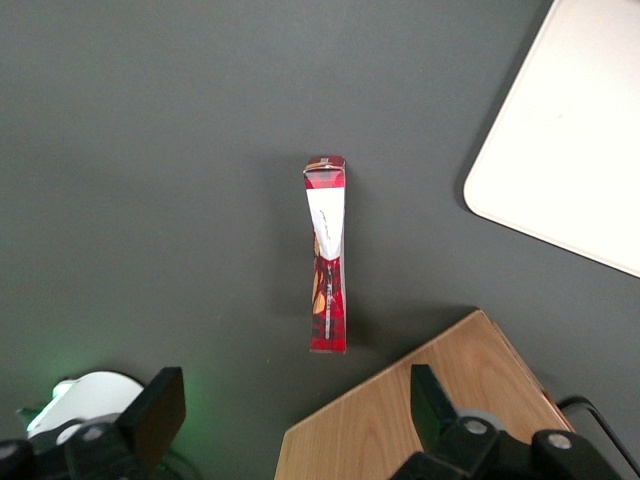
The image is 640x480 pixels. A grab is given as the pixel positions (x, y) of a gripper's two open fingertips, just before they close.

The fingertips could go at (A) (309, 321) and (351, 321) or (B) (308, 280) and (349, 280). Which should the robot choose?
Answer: B

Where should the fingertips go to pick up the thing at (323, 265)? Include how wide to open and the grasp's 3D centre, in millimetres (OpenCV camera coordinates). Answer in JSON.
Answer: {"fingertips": [[306, 260], [351, 261]], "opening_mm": 49, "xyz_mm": [7, 18, 428]}

